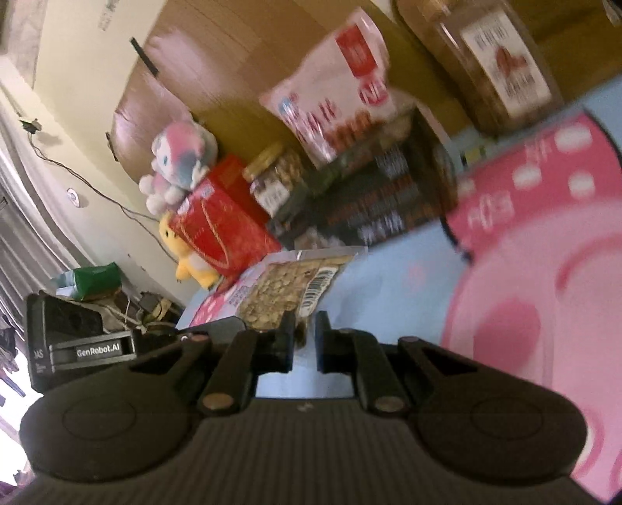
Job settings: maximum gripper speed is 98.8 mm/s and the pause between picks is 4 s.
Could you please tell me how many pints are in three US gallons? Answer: 24 US pints
Which is further into the scene, pixel 514,182 or the red box at 222,225? Tell me briefly. Answer: It's the red box at 222,225.
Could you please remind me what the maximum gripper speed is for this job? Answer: 98.8 mm/s
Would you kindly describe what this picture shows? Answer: A black gripper is in front of a blue and pink cartoon-patterned surface with food packages, jars, a red bag and plush toys on it.
Please identify which of pixel 243,359 and pixel 254,108 is nearest the camera. Tell me briefly. Answer: Pixel 243,359 is nearer the lens.
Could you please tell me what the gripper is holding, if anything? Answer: The gripper does not appear to be holding anything.
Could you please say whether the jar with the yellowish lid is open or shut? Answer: It is shut.
